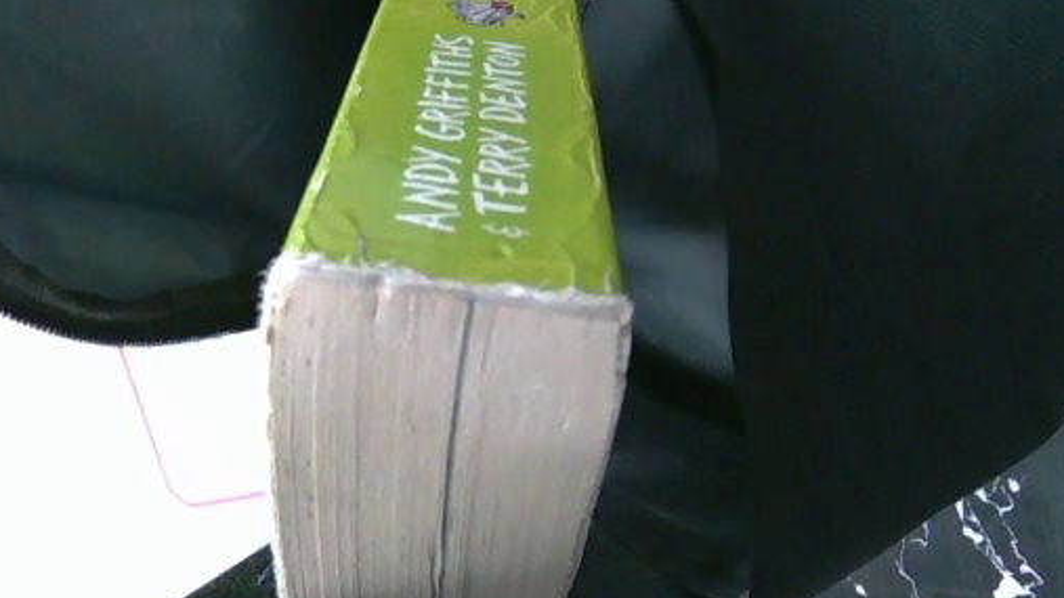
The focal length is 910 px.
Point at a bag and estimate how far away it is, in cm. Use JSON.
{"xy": [993, 95], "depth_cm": 20.3}
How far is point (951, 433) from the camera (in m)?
0.238
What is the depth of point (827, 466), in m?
0.232
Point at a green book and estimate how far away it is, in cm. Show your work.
Location: (448, 311)
Edge pixels: (272, 371), (625, 365)
Size in pixels = sqrt((625 - 272)^2 + (371 - 365)^2) = 353 px
Real size ≈ 2.4 cm
Depth = focal length * real size / size in pixels = 910 * 2.4 / 353 = 6.2 cm
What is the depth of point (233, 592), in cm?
9.1
